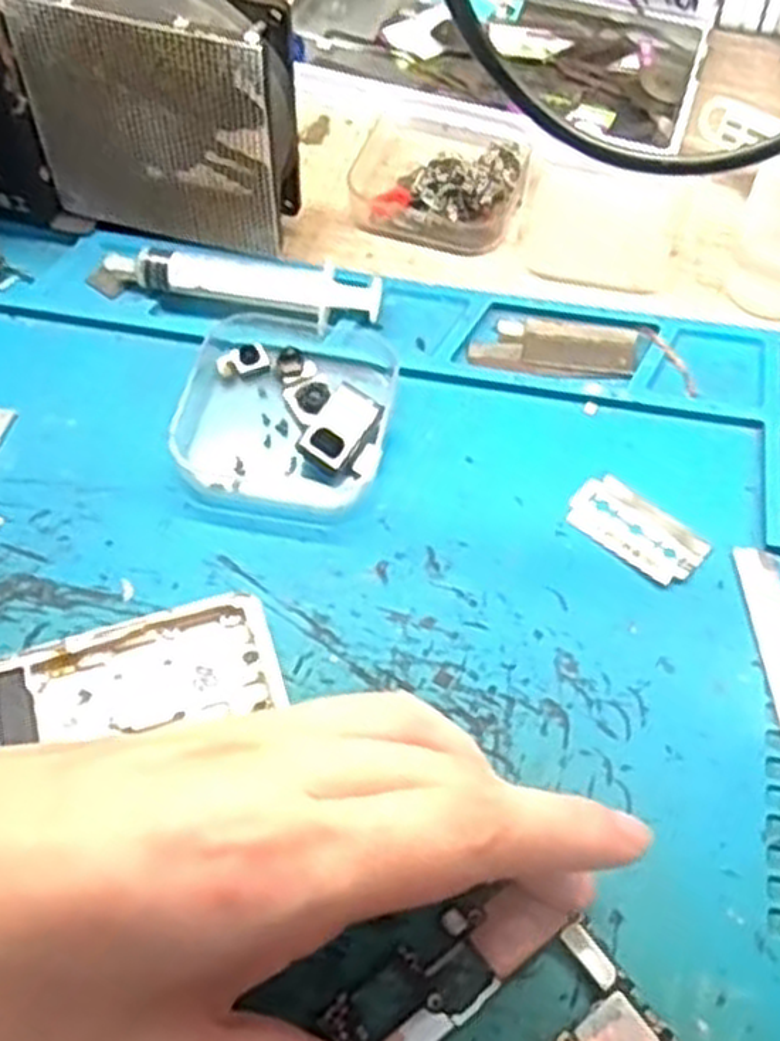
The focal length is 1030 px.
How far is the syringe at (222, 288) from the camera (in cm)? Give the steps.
Opposite edges: (95, 270), (381, 305)
Actual size: about 9.7 cm
Apparent size = sqrt((381 - 95)^2 + (305 - 270)^2) = 288 px
Distance from the camera = focal length * actual size / apparent size = 1030 * 9.7 / 288 = 34.7 cm
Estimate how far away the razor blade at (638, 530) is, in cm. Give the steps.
Opposite edges: (576, 491), (694, 571)
Actual size: about 4.4 cm
Apparent size = sqrt((694 - 576)^2 + (571 - 491)^2) = 143 px
Distance from the camera = focal length * actual size / apparent size = 1030 * 4.4 / 143 = 31.7 cm
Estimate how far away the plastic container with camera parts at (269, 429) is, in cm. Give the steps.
Opposite edges: (172, 416), (393, 416)
Actual size: about 7.0 cm
Apparent size = 393 - 172 = 221 px
Distance from the camera = focal length * actual size / apparent size = 1030 * 7.0 / 221 = 32.6 cm
